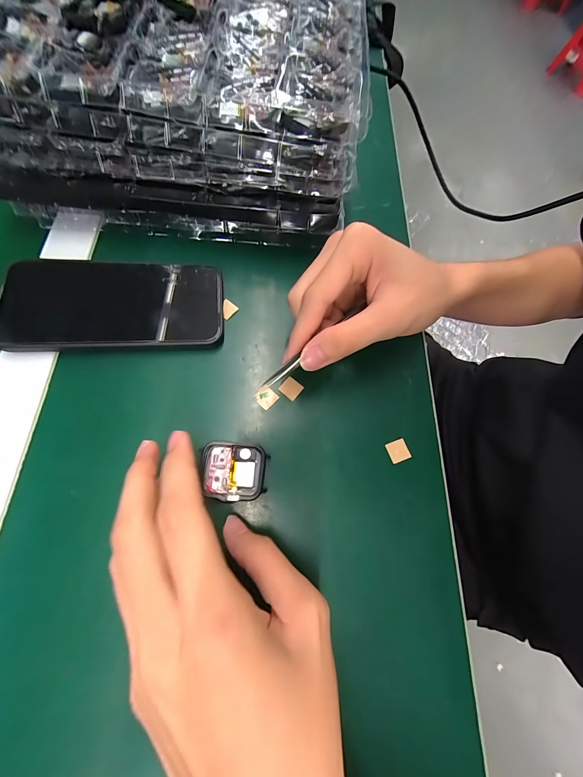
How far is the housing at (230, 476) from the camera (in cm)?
19.4
